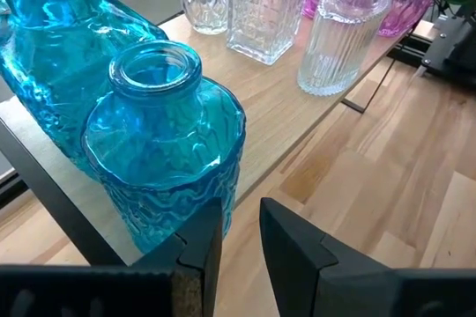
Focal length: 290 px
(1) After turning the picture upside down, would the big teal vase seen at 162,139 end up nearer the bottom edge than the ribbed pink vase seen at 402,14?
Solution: no
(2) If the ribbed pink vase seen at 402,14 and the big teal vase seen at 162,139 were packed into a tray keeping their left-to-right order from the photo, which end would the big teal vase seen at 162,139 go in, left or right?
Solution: left
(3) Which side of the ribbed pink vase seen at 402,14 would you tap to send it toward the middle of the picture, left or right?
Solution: right
